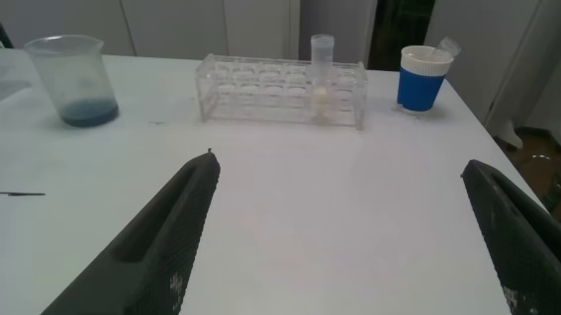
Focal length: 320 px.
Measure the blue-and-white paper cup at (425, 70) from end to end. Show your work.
Physical size ≈ 10.2 cm
Endpoints: (422, 111), (428, 47)
Size in pixels = √((428 - 422)² + (111 - 47)²) = 64 px
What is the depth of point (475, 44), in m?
1.410
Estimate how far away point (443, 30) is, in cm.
140.0
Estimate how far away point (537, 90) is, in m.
1.670
